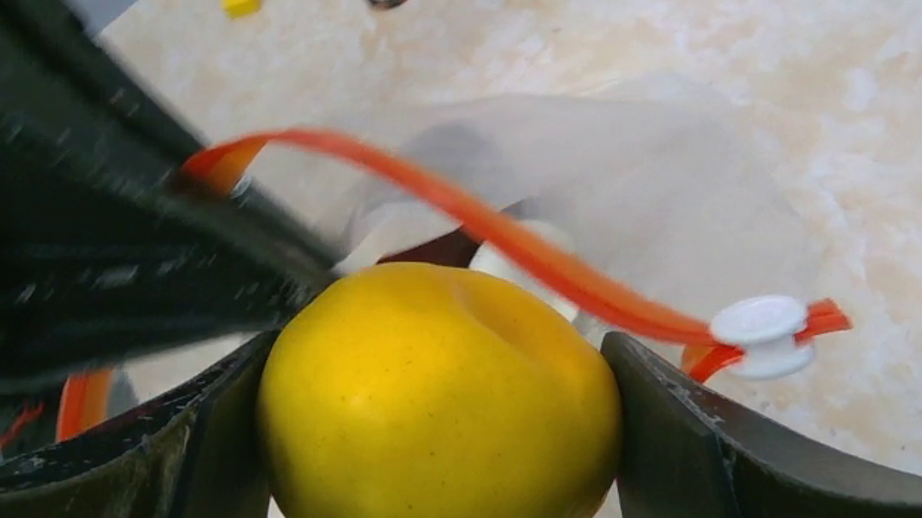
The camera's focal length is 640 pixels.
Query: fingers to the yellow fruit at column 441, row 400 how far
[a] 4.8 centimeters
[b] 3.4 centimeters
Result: [a]
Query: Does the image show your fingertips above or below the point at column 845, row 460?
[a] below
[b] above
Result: [b]
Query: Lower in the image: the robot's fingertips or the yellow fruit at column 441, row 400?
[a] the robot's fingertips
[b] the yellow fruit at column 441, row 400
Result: [b]
